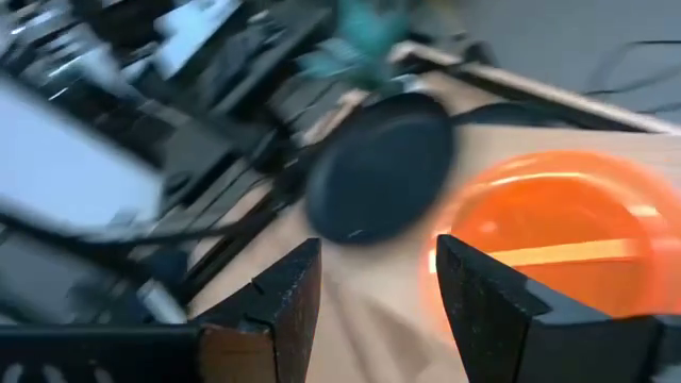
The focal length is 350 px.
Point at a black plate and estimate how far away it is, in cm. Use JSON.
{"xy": [388, 175], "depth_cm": 34.8}
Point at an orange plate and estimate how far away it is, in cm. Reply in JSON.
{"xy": [563, 213], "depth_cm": 24.0}
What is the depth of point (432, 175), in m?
0.307
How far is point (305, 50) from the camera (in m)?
0.947
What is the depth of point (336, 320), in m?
0.501
